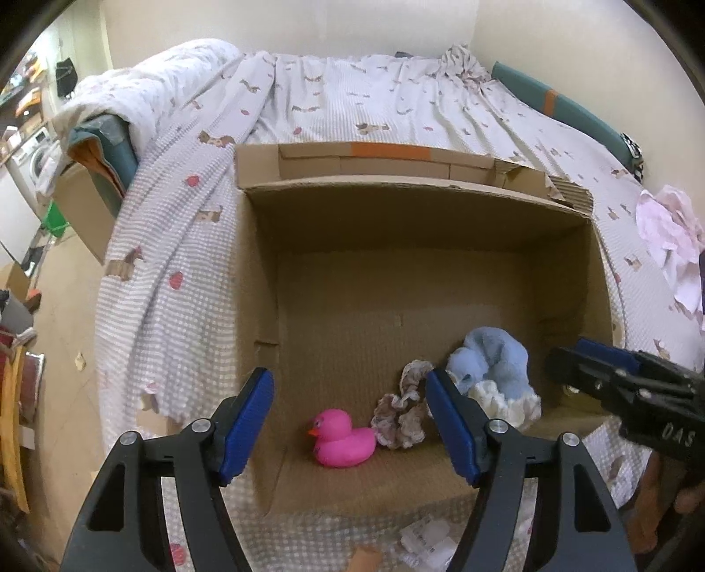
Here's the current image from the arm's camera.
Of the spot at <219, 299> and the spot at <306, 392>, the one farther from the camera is the spot at <219, 299>.
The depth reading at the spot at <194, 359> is 232 mm.
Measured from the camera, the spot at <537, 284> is 251 mm away.
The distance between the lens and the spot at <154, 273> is 270 mm.
